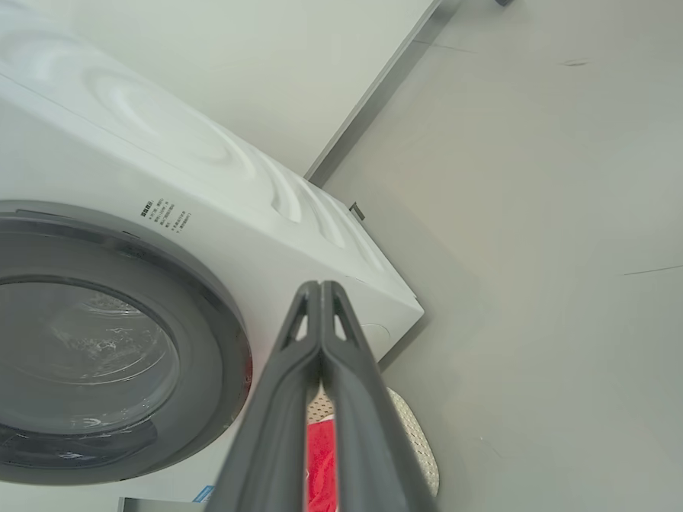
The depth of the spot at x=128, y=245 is 37.0 centimetres.
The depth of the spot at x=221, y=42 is 86.5 centimetres.
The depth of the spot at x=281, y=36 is 90.1 centimetres.
